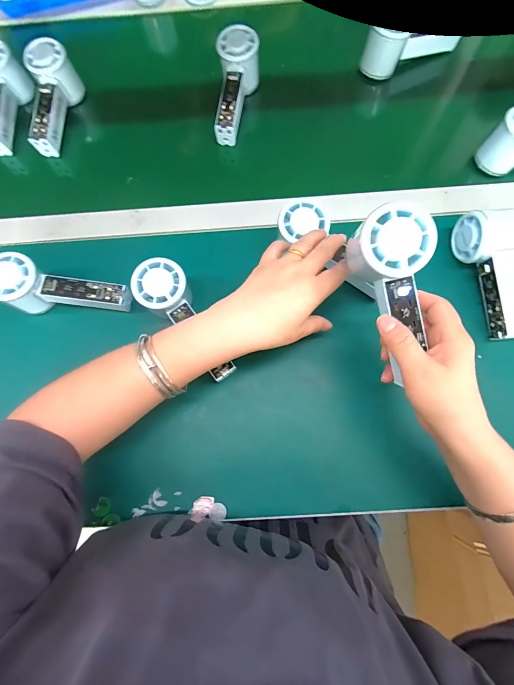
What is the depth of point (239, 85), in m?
0.424
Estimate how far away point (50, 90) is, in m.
0.432
